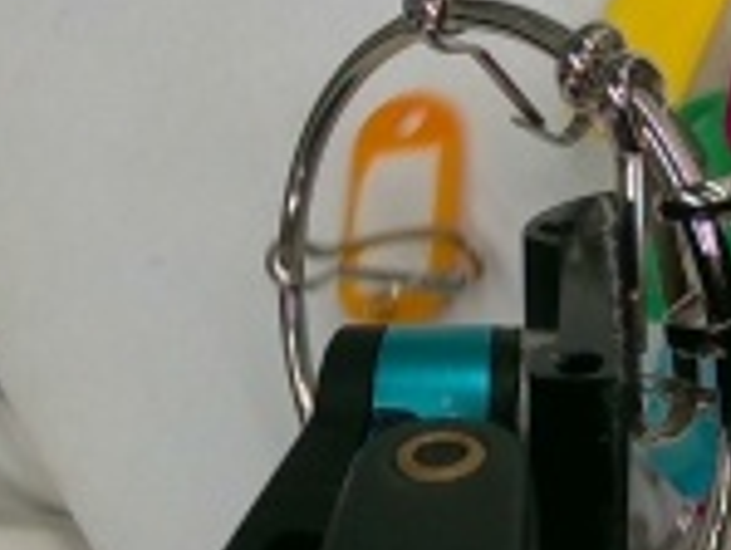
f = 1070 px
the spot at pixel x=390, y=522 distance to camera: 0.066 meters.
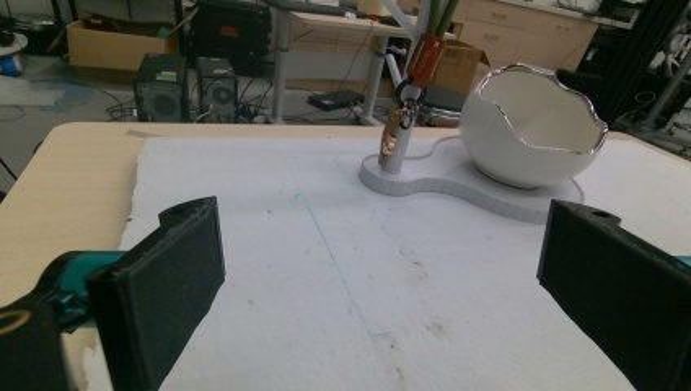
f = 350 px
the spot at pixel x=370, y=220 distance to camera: 0.291 meters.
